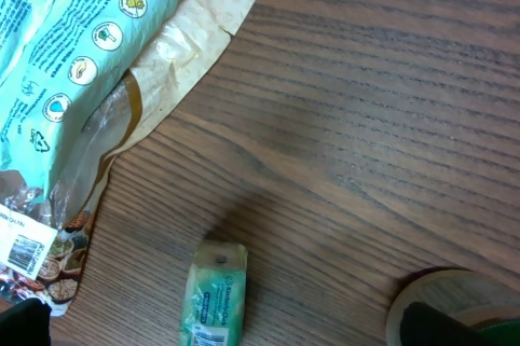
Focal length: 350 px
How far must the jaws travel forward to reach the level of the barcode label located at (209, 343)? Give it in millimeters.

40mm

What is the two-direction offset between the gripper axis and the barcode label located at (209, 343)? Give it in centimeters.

1.1cm left; 5.4cm down

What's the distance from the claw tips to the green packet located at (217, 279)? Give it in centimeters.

5.7cm

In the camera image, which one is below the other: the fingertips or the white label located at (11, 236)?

The fingertips

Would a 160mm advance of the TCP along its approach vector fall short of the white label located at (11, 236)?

Nope

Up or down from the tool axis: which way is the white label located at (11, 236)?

Down

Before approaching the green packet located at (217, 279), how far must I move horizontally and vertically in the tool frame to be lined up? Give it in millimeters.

8mm left; 27mm down

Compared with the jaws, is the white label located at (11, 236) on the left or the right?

Left

